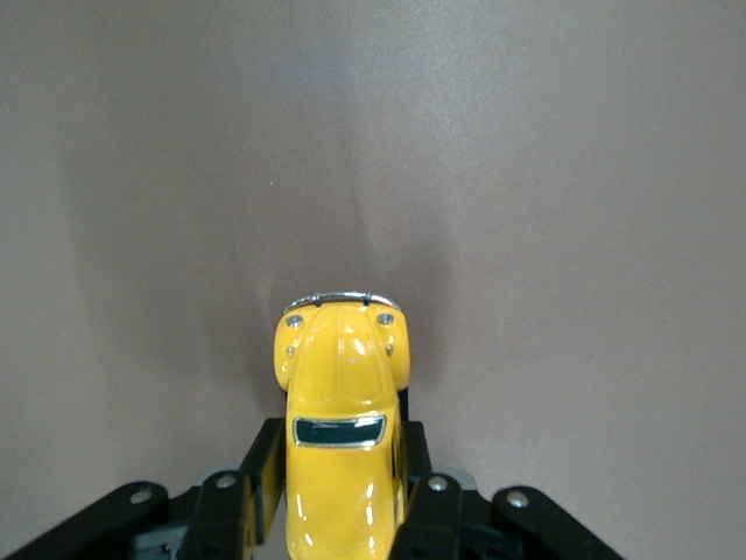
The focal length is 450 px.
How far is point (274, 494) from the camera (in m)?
0.14
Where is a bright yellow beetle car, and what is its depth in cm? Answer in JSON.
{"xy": [340, 341], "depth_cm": 14.1}
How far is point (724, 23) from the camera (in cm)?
15.9
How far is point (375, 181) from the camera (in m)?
0.16
